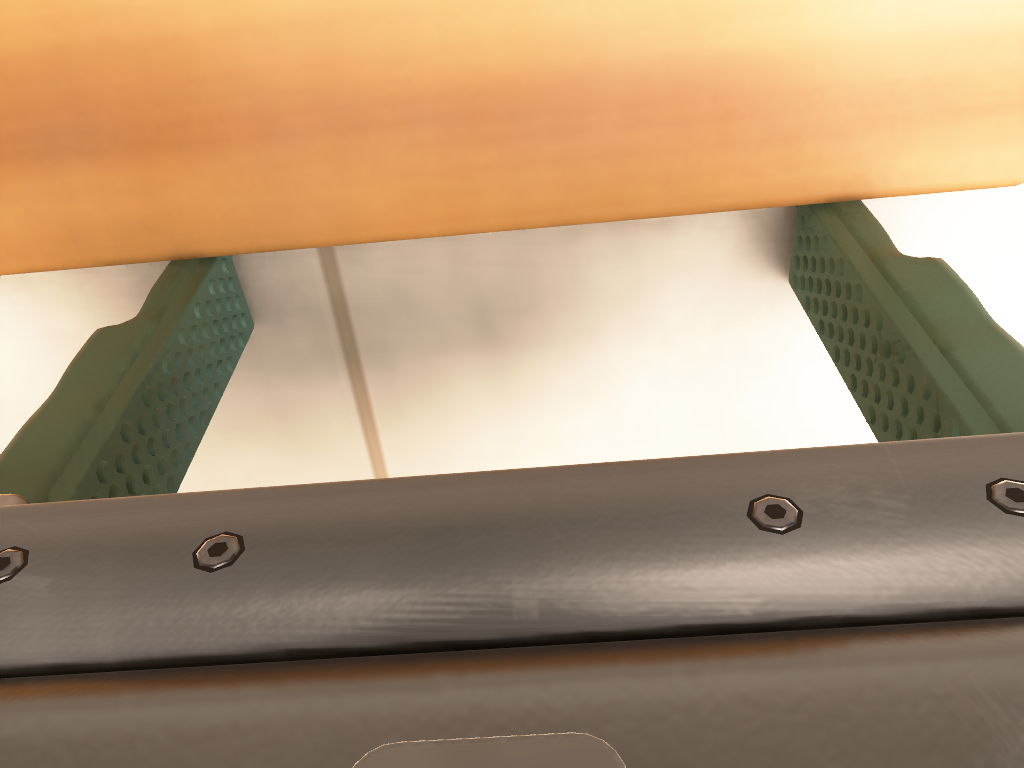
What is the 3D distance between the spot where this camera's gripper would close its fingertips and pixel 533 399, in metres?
0.035

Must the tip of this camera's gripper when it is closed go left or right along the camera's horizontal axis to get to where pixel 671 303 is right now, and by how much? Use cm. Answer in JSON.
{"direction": "right", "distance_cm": 3.3}

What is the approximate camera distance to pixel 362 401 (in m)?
0.182

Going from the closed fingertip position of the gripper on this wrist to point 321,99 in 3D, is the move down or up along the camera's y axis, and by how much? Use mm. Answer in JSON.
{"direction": "up", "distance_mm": 23}

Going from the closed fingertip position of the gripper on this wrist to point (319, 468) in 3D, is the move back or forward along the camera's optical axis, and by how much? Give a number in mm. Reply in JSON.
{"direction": "forward", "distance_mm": 31}

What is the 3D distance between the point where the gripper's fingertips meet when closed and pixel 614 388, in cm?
3.9

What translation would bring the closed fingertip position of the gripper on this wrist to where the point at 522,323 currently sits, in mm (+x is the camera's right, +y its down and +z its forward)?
(2, 12, 9)

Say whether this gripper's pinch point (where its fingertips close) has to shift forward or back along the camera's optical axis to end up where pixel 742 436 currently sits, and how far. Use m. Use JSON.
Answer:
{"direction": "forward", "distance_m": 0.025}

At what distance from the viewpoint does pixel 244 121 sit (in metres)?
0.135

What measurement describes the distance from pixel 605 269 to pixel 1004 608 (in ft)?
0.363

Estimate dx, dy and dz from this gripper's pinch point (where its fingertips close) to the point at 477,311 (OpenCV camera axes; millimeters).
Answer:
(-7, 9, 7)

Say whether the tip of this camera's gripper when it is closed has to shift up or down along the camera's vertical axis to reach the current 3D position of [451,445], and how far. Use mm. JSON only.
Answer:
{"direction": "down", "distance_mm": 39}

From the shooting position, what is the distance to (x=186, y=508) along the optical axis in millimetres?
79

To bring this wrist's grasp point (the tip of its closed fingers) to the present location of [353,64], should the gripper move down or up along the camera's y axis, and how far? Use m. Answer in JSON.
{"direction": "up", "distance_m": 0.027}

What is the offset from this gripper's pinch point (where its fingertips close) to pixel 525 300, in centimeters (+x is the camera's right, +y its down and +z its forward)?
(0.3, 0.7, 0.6)

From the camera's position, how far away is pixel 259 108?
0.440 feet

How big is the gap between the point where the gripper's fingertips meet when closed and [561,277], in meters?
0.011

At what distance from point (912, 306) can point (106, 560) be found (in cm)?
10.9

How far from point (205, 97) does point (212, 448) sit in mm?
87

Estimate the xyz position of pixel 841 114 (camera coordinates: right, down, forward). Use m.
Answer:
(0.055, -0.045, 0.134)
